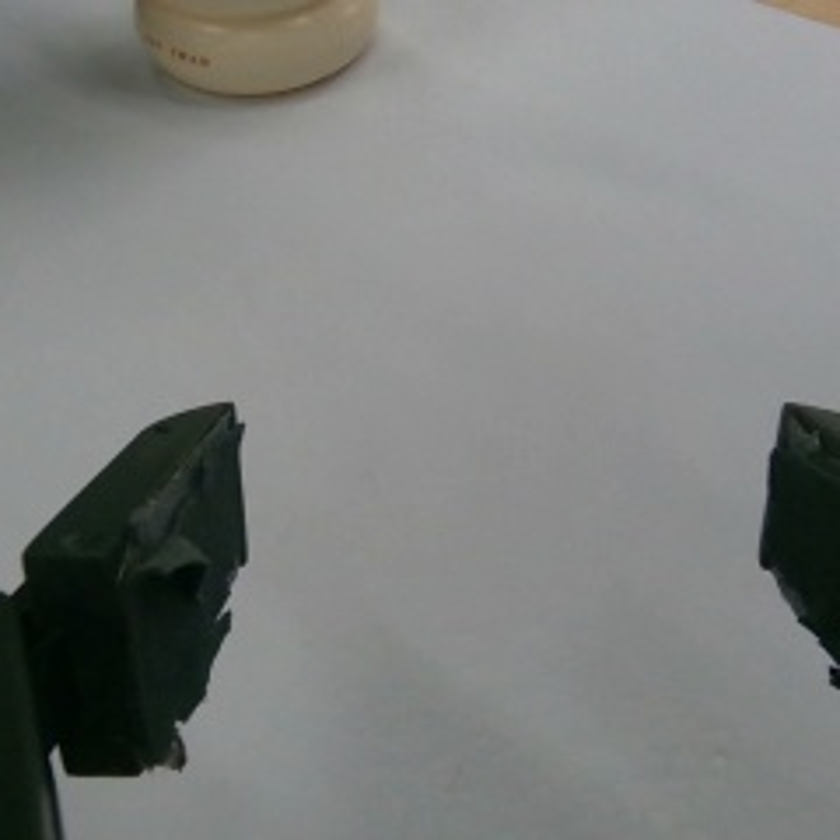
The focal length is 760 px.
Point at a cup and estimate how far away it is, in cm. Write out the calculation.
Pixel: (253, 43)
Opposite edges: (148, 49), (365, 49)
Size in the image = 365 - 148 = 217 px
Actual size ≈ 8.7 cm
Depth = focal length * actual size / size in the image = 760 * 8.7 / 217 = 30.5 cm
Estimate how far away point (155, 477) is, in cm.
8.0
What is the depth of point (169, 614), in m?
0.08
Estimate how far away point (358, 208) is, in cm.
27.4
